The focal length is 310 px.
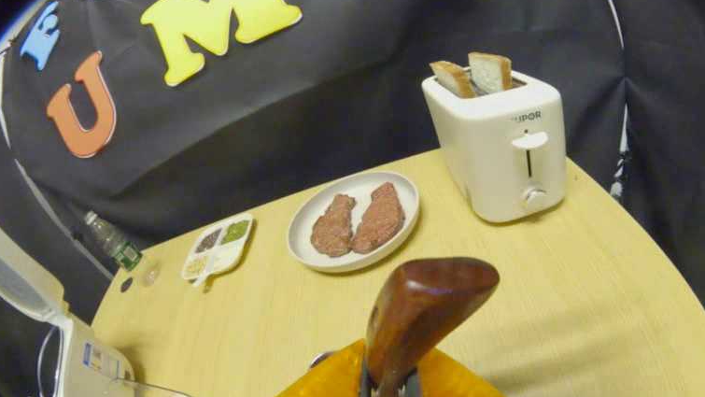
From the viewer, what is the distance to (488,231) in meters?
0.315

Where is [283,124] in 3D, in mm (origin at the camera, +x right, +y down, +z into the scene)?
(-153, -185, 632)

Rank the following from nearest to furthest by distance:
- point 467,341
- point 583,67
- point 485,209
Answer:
1. point 467,341
2. point 485,209
3. point 583,67

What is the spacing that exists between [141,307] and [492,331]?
64.2cm

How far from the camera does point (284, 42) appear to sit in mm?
536

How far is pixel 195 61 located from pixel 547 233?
0.752m

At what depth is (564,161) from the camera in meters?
0.253

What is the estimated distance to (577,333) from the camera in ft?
0.570

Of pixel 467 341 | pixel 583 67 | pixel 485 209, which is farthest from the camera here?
pixel 583 67

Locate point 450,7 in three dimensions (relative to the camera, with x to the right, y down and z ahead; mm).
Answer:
(185, -455, 475)

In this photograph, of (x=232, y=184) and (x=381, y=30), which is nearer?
(x=381, y=30)

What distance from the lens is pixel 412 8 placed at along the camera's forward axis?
485mm

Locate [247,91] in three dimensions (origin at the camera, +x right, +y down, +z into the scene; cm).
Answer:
(-23.1, -26.7, 59.0)

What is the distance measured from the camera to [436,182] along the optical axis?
433mm

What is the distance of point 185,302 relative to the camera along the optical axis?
43.6 centimetres

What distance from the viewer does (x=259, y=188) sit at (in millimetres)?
715

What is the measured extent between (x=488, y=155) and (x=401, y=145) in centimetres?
41.0

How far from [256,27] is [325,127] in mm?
309

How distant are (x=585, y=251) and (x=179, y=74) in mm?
823

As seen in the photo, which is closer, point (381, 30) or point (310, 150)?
point (381, 30)

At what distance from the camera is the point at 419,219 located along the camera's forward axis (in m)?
0.383

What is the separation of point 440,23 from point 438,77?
0.908 ft

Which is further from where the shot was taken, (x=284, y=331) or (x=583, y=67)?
(x=583, y=67)
